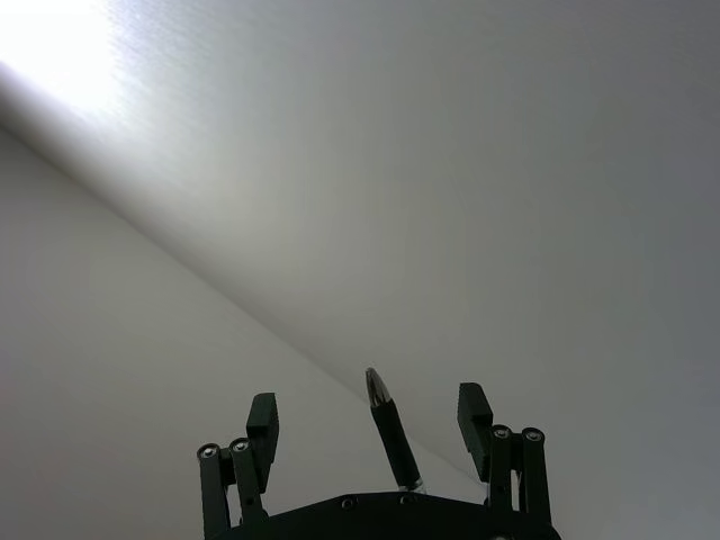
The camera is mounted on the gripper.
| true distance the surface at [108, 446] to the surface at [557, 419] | 77.9 cm. |
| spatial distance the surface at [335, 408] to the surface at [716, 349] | 67.3 cm. |
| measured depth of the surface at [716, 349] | 28.8 cm. |
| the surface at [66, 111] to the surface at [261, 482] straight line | 83.3 cm. |
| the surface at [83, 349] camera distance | 89.7 cm. |
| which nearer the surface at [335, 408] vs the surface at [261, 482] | The surface at [261, 482]. |
